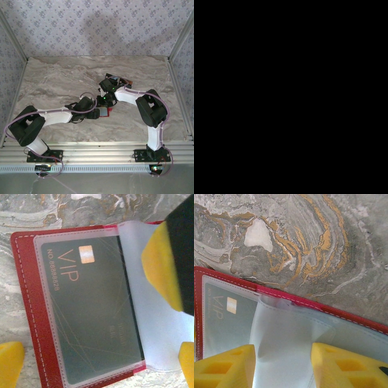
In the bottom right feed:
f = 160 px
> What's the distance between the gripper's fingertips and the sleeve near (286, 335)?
0.9 centimetres
